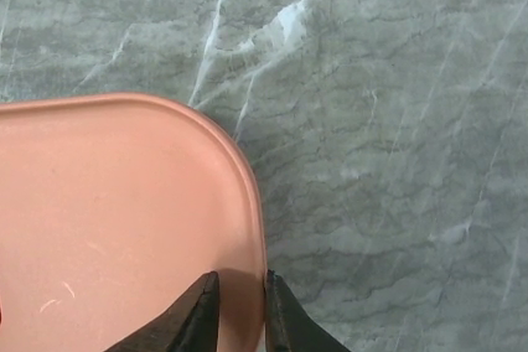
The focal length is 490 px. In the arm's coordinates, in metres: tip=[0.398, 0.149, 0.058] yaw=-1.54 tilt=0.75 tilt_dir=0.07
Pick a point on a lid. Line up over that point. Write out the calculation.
Lid: at (83, 210)
Spot straight below the gripper: (239, 285)
Offset right in the image: about -0.047 m
Offset up in the image: about 0.023 m
Image right, in the arm's axes = (cos(yaw), sin(yaw)) = (cos(-1.54), sin(-1.54)) = (0.031, -1.000)
Image up, in the arm's axes = (-sin(yaw), cos(yaw)) = (1.000, 0.031)
Move = offset right * image right + offset up * image up = -0.047 * (0.031, -1.000) + 0.023 * (1.000, 0.031) = (0.022, 0.048) m
New position = tip + move = (0.398, 0.149) + (0.022, 0.048) = (0.420, 0.197) m
Length of the move = sqrt(0.022^2 + 0.048^2) = 0.053 m
Lined up already (within 0.02 m)? 0.053 >= 0.02, so no
